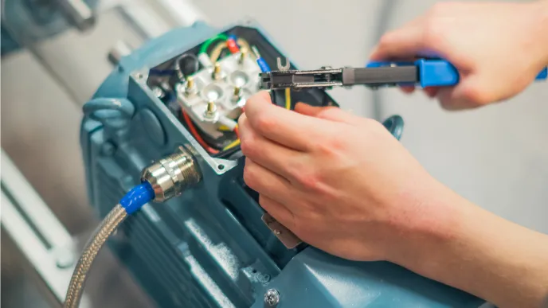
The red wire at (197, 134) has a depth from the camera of 537 millimeters.
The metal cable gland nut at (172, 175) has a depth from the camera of 504 millimeters.
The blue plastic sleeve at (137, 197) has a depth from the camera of 507 millimeters.
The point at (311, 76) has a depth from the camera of 482 millimeters.
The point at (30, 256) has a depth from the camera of 611 millimeters.
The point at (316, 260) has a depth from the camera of 486 millimeters.
